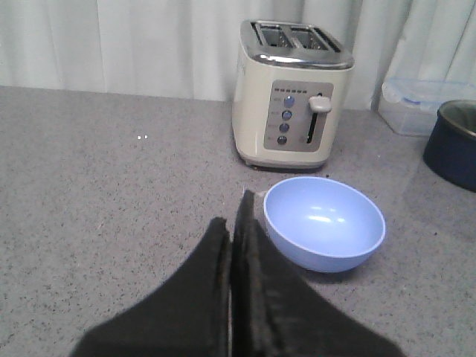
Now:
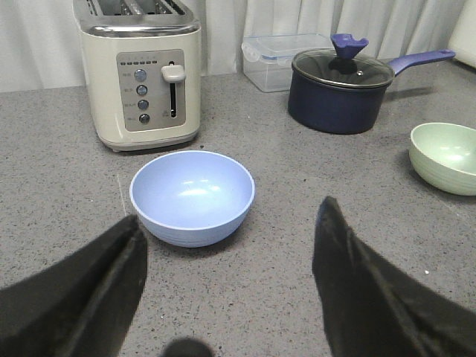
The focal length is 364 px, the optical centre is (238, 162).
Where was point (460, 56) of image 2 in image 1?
out of view
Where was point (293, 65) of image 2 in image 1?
[439, 113]
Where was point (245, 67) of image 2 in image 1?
[380, 106]
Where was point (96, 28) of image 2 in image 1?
[260, 56]
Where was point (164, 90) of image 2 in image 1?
[307, 118]
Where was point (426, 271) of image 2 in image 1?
out of view
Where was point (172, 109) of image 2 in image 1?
[309, 136]
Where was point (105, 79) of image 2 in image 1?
[258, 99]
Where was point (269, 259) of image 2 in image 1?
[388, 305]
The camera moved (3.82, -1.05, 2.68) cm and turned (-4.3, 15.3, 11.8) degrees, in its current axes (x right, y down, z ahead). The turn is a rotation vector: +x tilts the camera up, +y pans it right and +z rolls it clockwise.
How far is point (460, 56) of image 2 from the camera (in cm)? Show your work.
Match in image 1: out of view, so can't triangulate
Depth by eye ≈ 90.9 cm
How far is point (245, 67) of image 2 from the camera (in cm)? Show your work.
Match in image 1: (380, 106)
Lens distortion: small
Without the rotation = (380, 106) rotated by (4.3, -15.3, -11.8) degrees = (262, 65)
Parallax in x = 262 − 245 = 17 px
Pixels from centre = 262 − 238 = 24 px
Depth = (focal length × move right − pixels from centre × move ahead) ÷ parallax = (364 × 3.82 − 24 × 2.68) ÷ 17 = (1390.48 − 64.32) ÷ 17 = 1326.16 ÷ 17 = 78.0 cm
